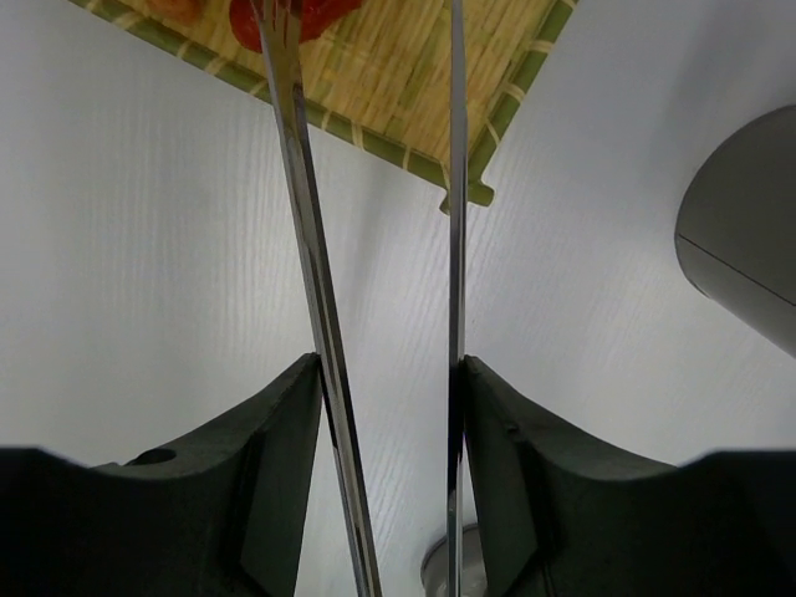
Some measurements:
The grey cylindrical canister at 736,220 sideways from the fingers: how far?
My estimate is 14.7 cm to the right.
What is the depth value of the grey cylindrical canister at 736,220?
That's 20.7 cm.
